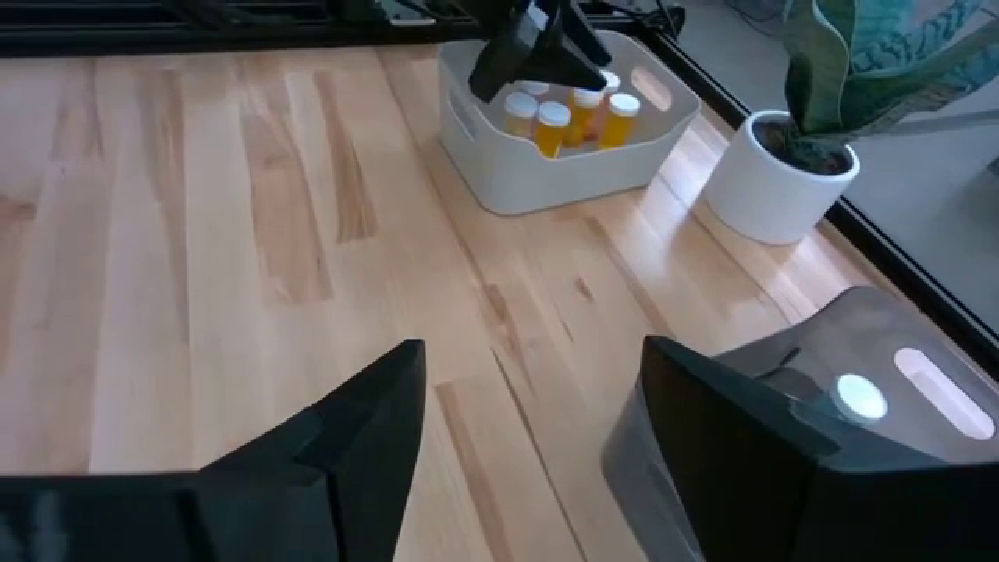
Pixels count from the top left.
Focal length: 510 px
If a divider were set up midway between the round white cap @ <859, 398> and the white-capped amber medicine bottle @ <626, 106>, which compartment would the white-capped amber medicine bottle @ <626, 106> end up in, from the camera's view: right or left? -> Left
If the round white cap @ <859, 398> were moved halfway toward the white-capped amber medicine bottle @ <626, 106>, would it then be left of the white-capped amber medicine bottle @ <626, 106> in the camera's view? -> No
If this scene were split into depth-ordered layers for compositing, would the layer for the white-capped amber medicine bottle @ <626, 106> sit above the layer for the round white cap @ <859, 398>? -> No
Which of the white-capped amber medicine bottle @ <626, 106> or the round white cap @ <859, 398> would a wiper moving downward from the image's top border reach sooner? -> The white-capped amber medicine bottle
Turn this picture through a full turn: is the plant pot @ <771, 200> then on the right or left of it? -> Right
